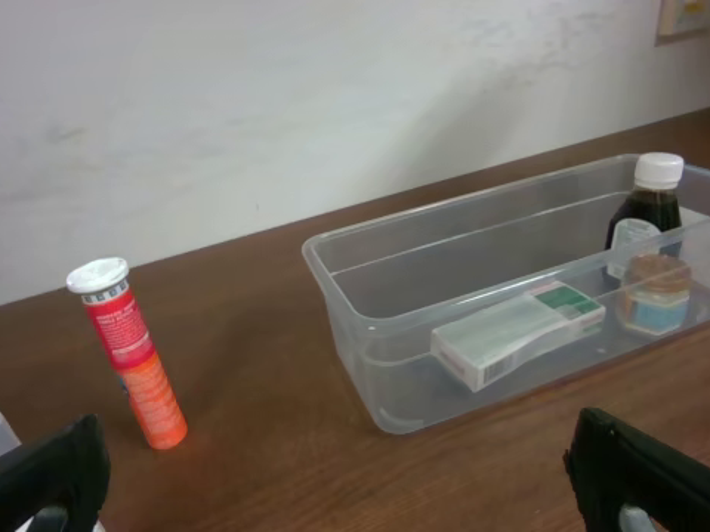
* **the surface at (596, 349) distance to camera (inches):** 13.5
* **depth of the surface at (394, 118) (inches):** 26.5
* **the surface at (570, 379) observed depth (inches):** 13.4
